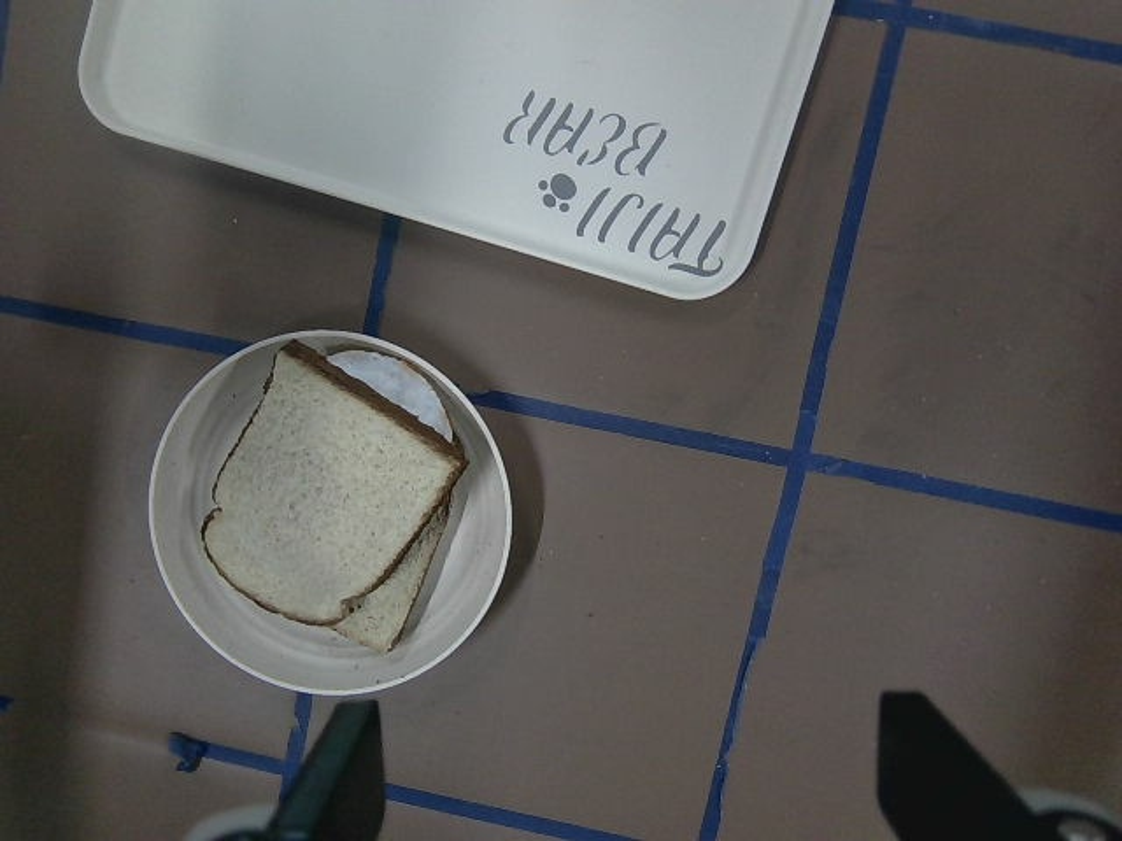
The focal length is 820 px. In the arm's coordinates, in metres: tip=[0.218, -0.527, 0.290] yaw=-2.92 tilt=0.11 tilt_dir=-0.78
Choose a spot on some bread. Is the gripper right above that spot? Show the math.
Bread: at (333, 480)
Going straight down, the gripper lands at: (619, 512)
Gap right in the image: about -0.145 m
Gap up in the image: about 0.025 m
Image right, in the arm's axes = (cos(yaw), sin(yaw)) = (cos(-2.92), sin(-2.92)) = (-0.976, -0.220)
Image up, in the arm's axes = (-sin(yaw), cos(yaw)) = (0.220, -0.976)
Move = gap right * image right + gap up * image up = -0.145 * (-0.976, -0.220) + 0.025 * (0.220, -0.976) = (0.147, 0.007) m
Target = tip + move = (0.218, -0.527) + (0.147, 0.007) = (0.365, -0.520) m
Distance to move = sqrt(0.147^2 + 0.007^2) = 0.147 m
Lined up (within 0.02 m)? 0.147 >= 0.02, so no
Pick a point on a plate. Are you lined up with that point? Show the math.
Plate: at (293, 656)
Going straight down, the gripper lands at: (619, 512)
Gap right in the image: about -0.185 m
Gap up in the image: about -0.077 m
Image right, in the arm's axes = (cos(yaw), sin(yaw)) = (cos(-2.92), sin(-2.92)) = (-0.976, -0.220)
Image up, in the arm's axes = (-sin(yaw), cos(yaw)) = (0.220, -0.976)
Move = gap right * image right + gap up * image up = -0.185 * (-0.976, -0.220) + (-0.077) * (0.220, -0.976) = (0.164, 0.116) m
Target = tip + move = (0.218, -0.527) + (0.164, 0.116) = (0.382, -0.411) m
Distance to move = sqrt(0.164^2 + 0.116^2) = 0.201 m
Lined up (within 0.02 m)? 0.201 >= 0.02, so no
